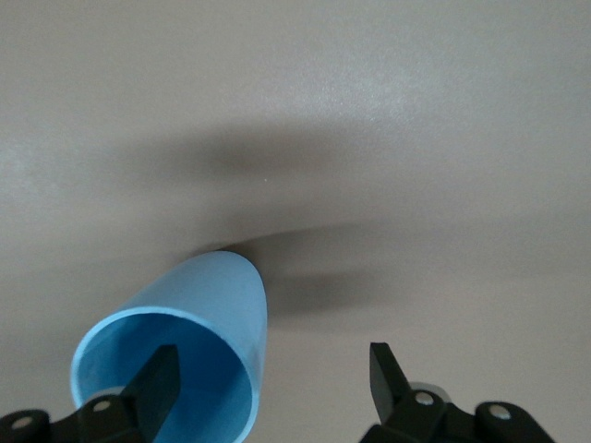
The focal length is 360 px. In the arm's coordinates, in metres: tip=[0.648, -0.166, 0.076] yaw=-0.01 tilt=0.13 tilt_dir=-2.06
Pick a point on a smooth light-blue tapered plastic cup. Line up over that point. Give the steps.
Smooth light-blue tapered plastic cup: at (204, 308)
Where the gripper would land: (288, 280)
Offset right in the image ≈ -0.026 m
Offset up in the image ≈ 0.029 m (measured parallel to the ground, though from here the point appears below the landing spot)
Image right, in the arm's axes = (cos(yaw), sin(yaw)) = (cos(-0.01), sin(-0.01)) = (1.000, -0.010)
Image up, in the arm's axes = (-sin(yaw), cos(yaw)) = (0.010, 1.000)
Move = offset right * image right + offset up * image up = -0.026 * (1.000, -0.010) + 0.029 * (0.010, 1.000) = (-0.026, 0.029) m
New position = tip + move = (0.648, -0.166) + (-0.026, 0.029) = (0.622, -0.137) m
Distance to move = sqrt((-0.026)^2 + 0.029^2) = 0.039 m
Lined up before the move (within 0.02 m)? 0.039 >= 0.02, so no
